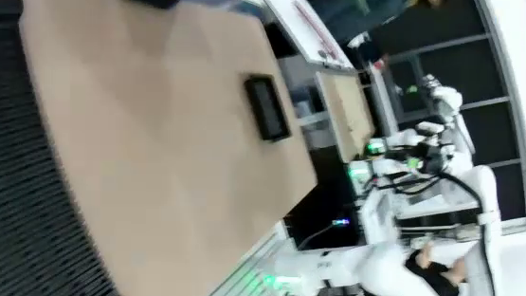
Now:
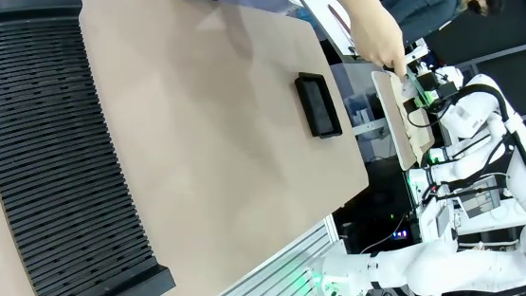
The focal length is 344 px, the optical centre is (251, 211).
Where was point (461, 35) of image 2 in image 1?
[402, 26]
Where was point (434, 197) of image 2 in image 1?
[375, 187]
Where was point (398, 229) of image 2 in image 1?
[339, 218]
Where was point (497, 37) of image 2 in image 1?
[438, 28]
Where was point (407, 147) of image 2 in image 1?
[347, 139]
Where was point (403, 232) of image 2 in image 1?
[344, 221]
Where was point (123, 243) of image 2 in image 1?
[82, 275]
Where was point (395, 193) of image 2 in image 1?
[334, 182]
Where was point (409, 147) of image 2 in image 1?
[350, 139]
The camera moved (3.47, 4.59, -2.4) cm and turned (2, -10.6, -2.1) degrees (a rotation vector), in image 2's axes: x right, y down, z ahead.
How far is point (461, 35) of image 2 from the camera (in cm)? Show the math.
Match in image 1: (402, 26)
Lens distortion: too large to triangulate
Estimated depth ≈ 351.3 cm
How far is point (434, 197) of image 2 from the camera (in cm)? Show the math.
Match in image 1: (375, 187)
Lens distortion: too large to triangulate
Estimated depth ≈ 211.6 cm
